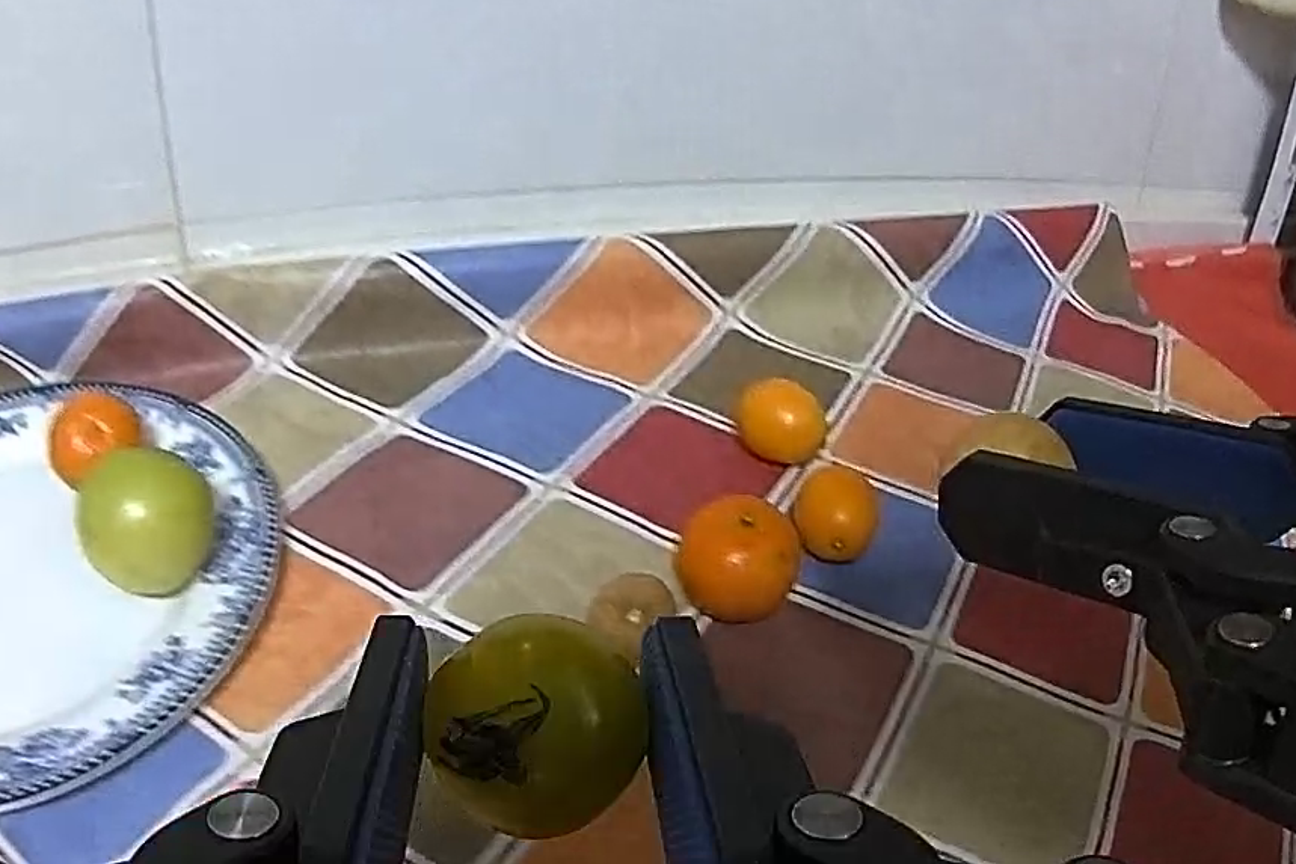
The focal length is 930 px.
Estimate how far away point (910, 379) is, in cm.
41.6
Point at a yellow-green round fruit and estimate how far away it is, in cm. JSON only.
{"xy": [539, 727], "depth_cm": 10.8}
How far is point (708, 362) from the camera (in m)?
0.424
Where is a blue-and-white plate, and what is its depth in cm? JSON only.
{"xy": [27, 673], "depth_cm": 26.3}
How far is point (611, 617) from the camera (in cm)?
27.1
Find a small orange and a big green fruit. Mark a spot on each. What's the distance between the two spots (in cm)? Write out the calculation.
Small orange: at (740, 557), depth ≈ 28.1 cm
Big green fruit: at (145, 516), depth ≈ 27.6 cm
Offset in the image plane ≈ 18.8 cm
Depth offset = 28.1 - 27.6 = 0.5 cm
Distance = √(offset in the image plane² + depth offset²) = √(18.8² + 0.5²) = 18.8 cm
